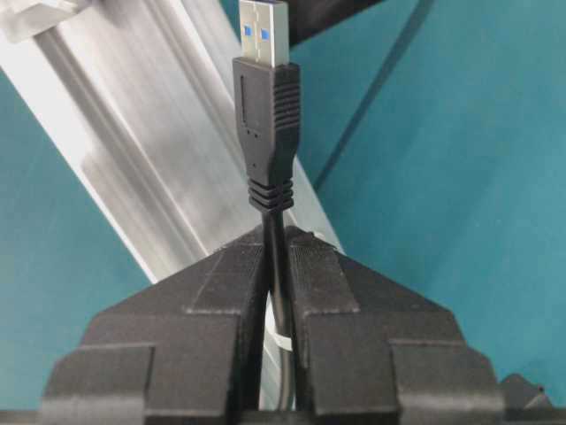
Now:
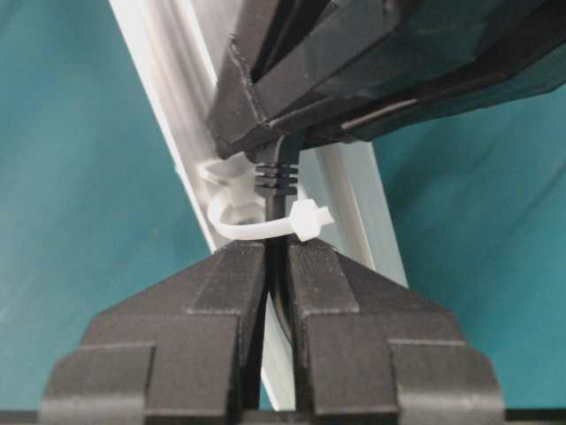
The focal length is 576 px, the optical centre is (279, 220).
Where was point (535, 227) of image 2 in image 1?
[424, 50]
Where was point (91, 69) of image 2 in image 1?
out of view
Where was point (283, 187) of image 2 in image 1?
moved
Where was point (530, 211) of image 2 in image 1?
[413, 30]
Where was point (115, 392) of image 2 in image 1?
on the gripper
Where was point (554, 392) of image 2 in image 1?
[487, 243]
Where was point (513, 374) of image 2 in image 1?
[436, 227]
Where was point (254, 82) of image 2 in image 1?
moved
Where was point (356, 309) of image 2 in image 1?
on the gripper
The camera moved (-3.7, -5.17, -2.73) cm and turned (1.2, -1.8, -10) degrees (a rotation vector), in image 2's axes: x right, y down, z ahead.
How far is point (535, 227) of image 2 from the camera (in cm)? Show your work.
Same point in image 1: (424, 50)
Lens distortion: small
With the camera's turn undone = (424, 50) rotated by (-1.2, 1.8, 10) degrees = (469, 91)
Parallax in y = 91 − 227 = -136 px
Pixels from centre = 91 − 220 = -129 px
Depth = (focal length × move down − pixels from centre × move ahead) ÷ parallax = (576 × (-5.17) − (-129) × (-2.73)) ÷ (-136) = (-2977.92 − 352.17) ÷ (-136) = -3330.09 ÷ (-136) = 24.5 cm
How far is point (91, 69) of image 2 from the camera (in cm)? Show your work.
Same point in image 1: out of view, so can't triangulate
Estimated depth ≈ 18.0 cm
